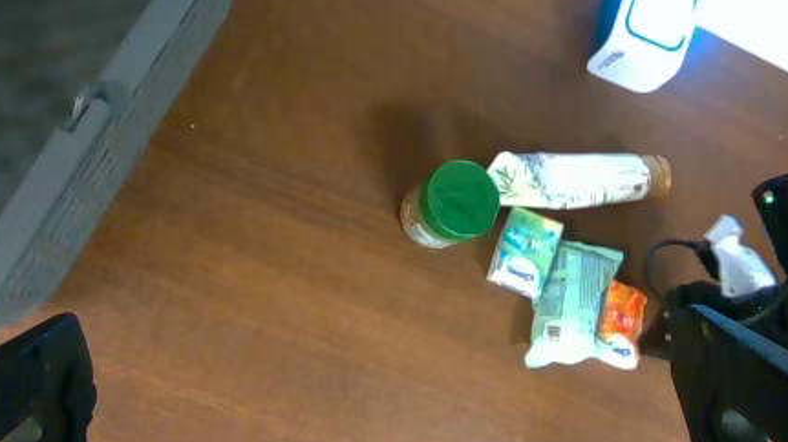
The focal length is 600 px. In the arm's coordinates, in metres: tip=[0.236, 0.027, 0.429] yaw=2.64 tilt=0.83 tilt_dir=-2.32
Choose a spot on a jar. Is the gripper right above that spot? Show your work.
Jar: at (459, 201)
Where the gripper would land: (243, 343)
Gap right in the picture ≈ 0.165 m
Gap up in the picture ≈ 0.115 m
Picture right, in the arm's axes = (cos(yaw), sin(yaw)) = (cos(2.64), sin(2.64)) = (-0.877, 0.481)
Picture up, in the arm's axes = (-sin(yaw), cos(yaw)) = (-0.481, -0.877)
Move = gap right × picture right + gap up × picture up = 0.165 × (-0.877, 0.481) + 0.115 × (-0.481, -0.877) = (-0.200, -0.021) m
Target = tip + move = (0.236, 0.027) + (-0.200, -0.021) = (0.036, 0.006) m
Length of the move = √((-0.200)² + (-0.021)²) = 0.201 m
Lined up (within 0.02 m)? 0.201 ≥ 0.02, so no
